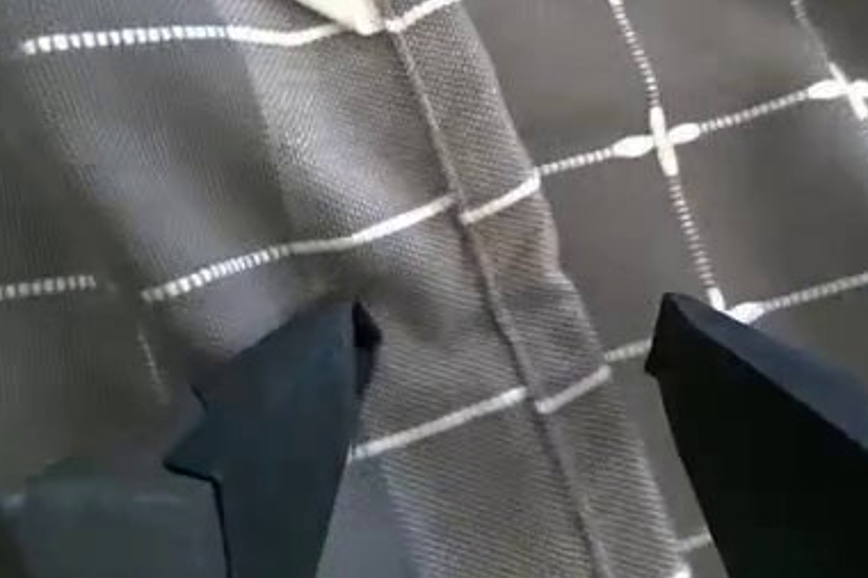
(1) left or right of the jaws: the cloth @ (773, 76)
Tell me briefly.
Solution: Hmm, right.
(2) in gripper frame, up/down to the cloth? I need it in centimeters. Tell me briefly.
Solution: 3.0 centimetres up.
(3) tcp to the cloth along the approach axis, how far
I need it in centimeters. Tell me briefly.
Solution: The cloth: 4.8 centimetres.
